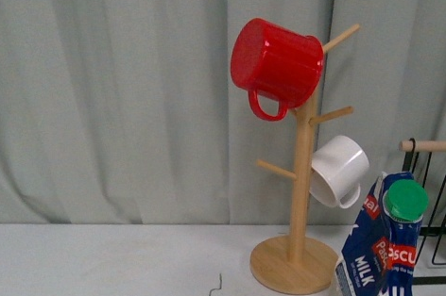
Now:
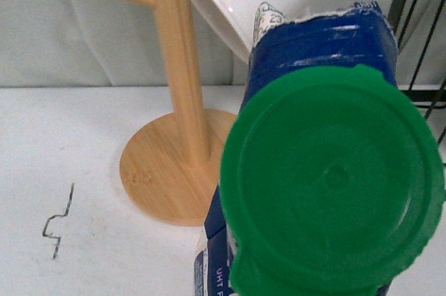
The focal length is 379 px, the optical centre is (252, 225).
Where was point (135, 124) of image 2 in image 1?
[249, 244]
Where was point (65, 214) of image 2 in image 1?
[220, 288]
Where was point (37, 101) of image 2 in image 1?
[186, 231]
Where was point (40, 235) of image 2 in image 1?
out of view
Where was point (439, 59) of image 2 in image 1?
[428, 208]
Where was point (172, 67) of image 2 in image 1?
[297, 206]
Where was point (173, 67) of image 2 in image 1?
[297, 206]
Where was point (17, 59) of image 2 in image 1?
[183, 207]
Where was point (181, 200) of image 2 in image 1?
[291, 279]
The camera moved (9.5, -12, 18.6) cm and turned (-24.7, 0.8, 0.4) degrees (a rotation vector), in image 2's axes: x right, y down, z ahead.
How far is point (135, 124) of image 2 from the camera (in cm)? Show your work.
Match in image 1: (249, 244)
Lens distortion: small
Without the rotation = (249, 244) rotated by (24.7, -0.8, -0.4) degrees = (243, 73)
Disparity in x = 243 - 135 = 108 px
Pixels from centre = 243 - 252 = -9 px
Depth = (focal length × move right - pixels from centre × move ahead) / disparity = (379 × 9.5 - (-9) × 18.6) / 108 = (3600.5 - (-167.4)) / 108 = 3767.9 / 108 = 34.9 cm
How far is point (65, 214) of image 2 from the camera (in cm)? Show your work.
Match in image 1: (220, 288)
Lens distortion: small
Without the rotation = (220, 288) rotated by (24.7, -0.8, -0.4) degrees = (214, 122)
Disparity in x = 214 - 65 = 149 px
Pixels from centre = 214 - 252 = -38 px
Depth = (focal length × move right - pixels from centre × move ahead) / disparity = (379 × 9.5 - (-38) × 18.6) / 149 = (3600.5 - (-706.8)) / 149 = 4307.3 / 149 = 28.9 cm
